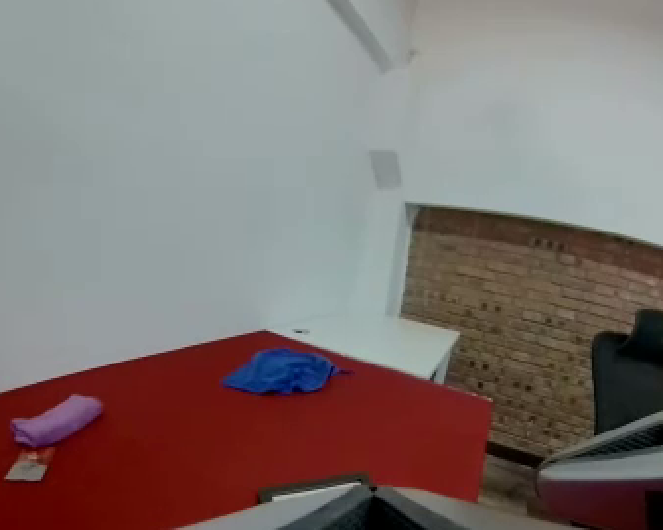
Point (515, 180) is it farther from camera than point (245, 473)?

Yep

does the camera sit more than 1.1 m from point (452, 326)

Yep

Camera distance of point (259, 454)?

I'd say 0.39 m.

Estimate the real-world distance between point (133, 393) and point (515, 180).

About 1.78 m.

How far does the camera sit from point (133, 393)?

About 0.51 m from the camera.

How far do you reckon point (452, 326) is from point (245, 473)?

About 1.59 m.

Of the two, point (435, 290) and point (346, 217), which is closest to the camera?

Closer: point (346, 217)

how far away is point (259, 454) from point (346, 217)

Roughly 1.24 m.

